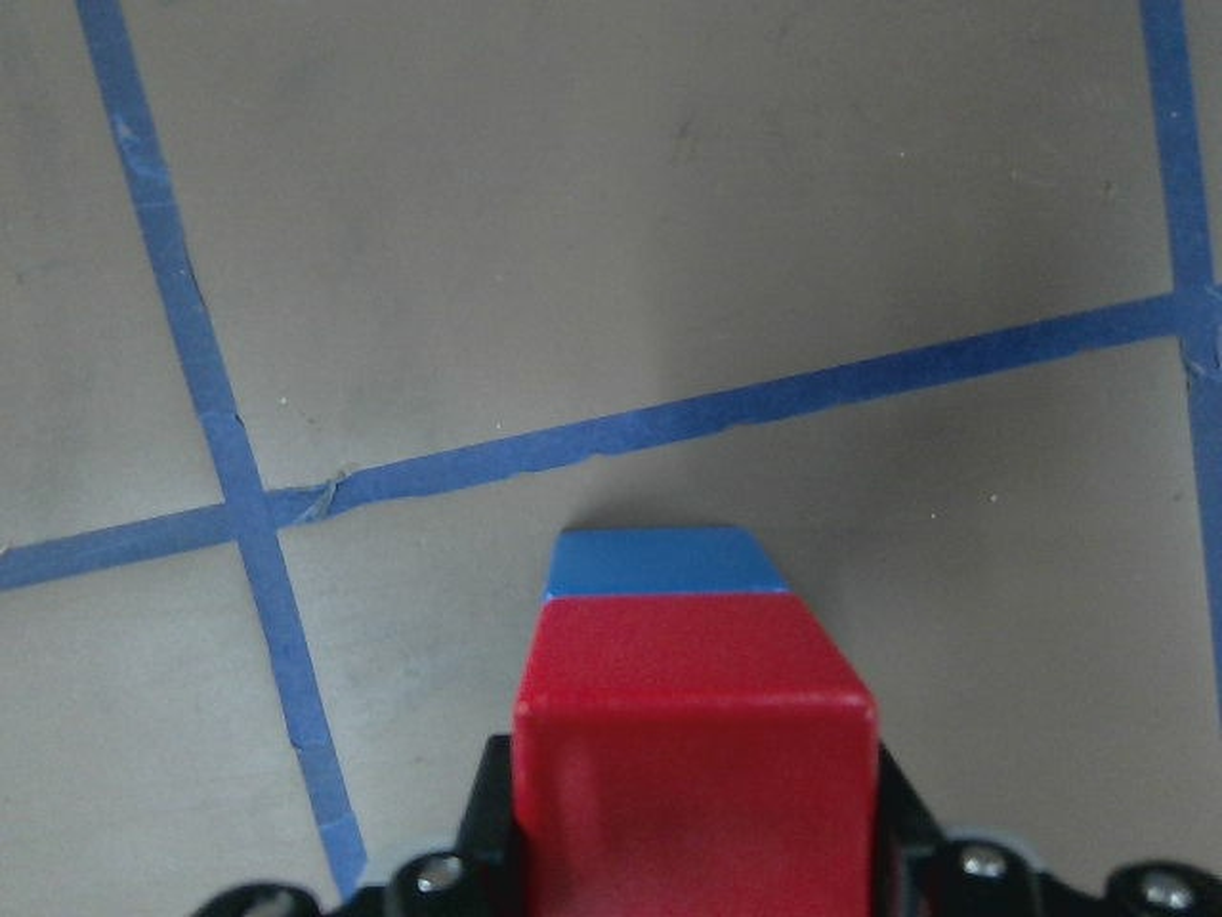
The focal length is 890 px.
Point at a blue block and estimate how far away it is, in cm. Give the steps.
Pixel: (663, 562)
Endpoints: (551, 566), (768, 557)
Apparent size = sqrt((768 - 551)**2 + (566 - 557)**2) = 217 px
Actual size ~ 4.7 cm
Depth = focal length * actual size / apparent size = 890 * 4.7 / 217 = 19.3 cm
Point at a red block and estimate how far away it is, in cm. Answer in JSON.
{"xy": [697, 767], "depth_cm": 12.4}
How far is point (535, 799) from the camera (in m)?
0.124
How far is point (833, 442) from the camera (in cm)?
21.9
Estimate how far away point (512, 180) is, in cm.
20.8
